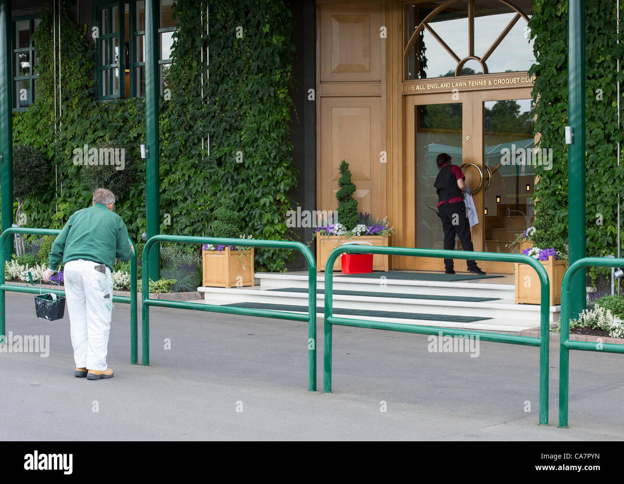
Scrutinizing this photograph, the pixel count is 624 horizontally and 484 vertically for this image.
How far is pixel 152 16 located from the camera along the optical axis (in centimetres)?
1207

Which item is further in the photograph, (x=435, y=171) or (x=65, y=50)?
(x=65, y=50)

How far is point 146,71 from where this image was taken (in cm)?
1216

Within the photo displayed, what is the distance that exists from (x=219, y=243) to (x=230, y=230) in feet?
19.0

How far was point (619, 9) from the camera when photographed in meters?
9.86

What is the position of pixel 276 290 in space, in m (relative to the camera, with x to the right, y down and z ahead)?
(-0.51, 0.70, 11.88)

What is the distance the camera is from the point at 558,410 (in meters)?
5.73

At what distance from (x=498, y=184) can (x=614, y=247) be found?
9.18 ft

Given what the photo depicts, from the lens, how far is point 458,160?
13.0 m

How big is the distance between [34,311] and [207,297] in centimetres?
251

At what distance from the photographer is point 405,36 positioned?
13.3 m

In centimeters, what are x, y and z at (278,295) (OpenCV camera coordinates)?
(-48, 76, 1172)

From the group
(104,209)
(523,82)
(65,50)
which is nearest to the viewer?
(104,209)

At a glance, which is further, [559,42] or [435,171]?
[435,171]

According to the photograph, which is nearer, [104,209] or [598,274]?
[104,209]

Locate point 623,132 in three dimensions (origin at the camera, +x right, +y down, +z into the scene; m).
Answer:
(3.74, -1.31, 9.91)

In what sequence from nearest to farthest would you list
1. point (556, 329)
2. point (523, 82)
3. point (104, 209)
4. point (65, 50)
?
point (104, 209)
point (556, 329)
point (523, 82)
point (65, 50)

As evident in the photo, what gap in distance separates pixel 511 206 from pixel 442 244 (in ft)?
4.31

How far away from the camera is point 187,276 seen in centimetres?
1291

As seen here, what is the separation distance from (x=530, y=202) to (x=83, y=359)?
7.49 metres

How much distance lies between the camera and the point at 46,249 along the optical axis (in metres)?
15.0

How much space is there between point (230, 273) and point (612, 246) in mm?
5460
